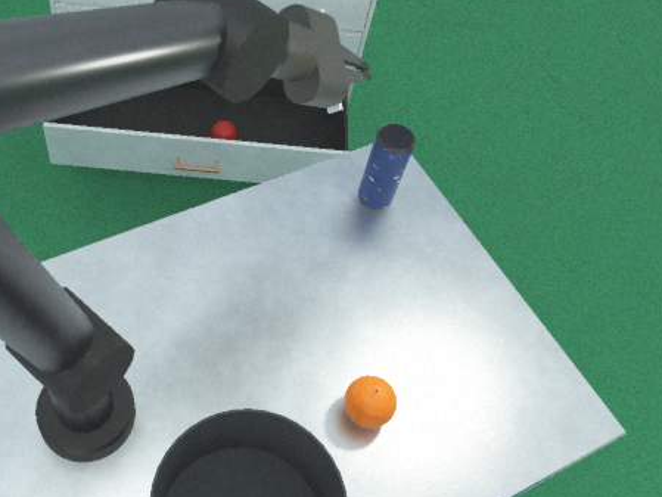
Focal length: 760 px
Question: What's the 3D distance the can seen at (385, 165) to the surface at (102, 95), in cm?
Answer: 59.7 cm

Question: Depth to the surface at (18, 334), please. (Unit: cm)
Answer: 57.9 cm

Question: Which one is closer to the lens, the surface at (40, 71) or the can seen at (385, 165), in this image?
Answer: the surface at (40, 71)

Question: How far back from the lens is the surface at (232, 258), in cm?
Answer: 104.8 cm

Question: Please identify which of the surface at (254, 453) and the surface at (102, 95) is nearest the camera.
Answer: the surface at (102, 95)

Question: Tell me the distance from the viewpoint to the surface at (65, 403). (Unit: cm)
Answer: 70.2 cm

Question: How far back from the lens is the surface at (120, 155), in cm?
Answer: 182.5 cm

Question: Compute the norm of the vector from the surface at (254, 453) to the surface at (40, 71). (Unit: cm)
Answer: 58.8 cm

